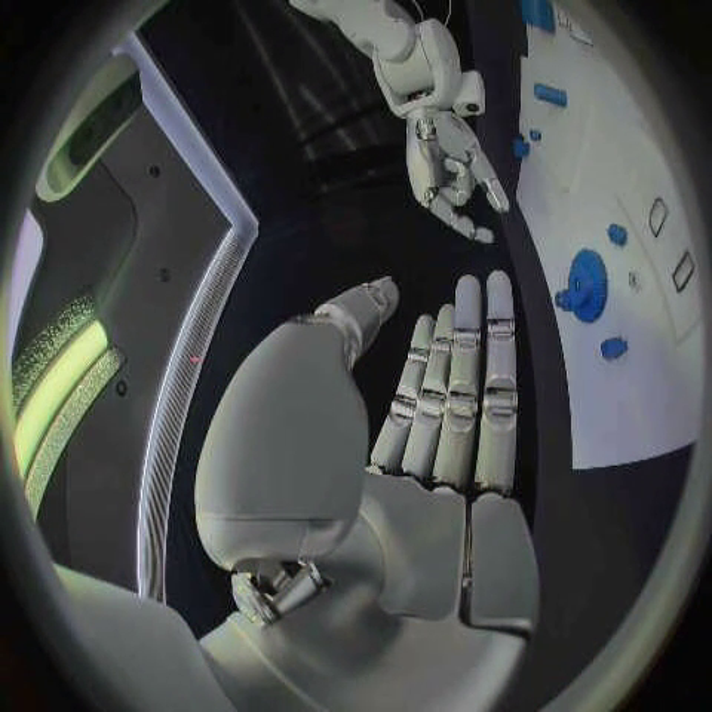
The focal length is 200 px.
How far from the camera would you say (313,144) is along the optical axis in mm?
1118

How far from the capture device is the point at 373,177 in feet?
3.915

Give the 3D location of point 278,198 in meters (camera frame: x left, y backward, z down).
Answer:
(0.673, -1.378, -1.048)

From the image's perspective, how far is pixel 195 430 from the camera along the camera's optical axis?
0.846 meters

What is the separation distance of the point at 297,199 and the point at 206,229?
73.7 cm

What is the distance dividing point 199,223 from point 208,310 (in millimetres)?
504

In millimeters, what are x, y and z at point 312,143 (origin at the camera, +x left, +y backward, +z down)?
(342, -1112, -1237)

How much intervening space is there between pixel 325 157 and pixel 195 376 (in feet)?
4.851

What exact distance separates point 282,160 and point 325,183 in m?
0.380

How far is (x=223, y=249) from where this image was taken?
1149 millimetres

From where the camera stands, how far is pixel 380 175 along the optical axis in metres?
1.175

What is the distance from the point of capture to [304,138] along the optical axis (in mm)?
1091

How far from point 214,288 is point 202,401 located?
602 mm

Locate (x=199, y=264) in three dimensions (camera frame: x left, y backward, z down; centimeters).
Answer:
(105.0, -100.9, -48.0)

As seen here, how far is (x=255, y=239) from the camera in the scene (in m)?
1.400

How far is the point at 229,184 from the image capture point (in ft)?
3.408

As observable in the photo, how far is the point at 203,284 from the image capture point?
3.379ft

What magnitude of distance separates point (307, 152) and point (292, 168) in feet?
0.527
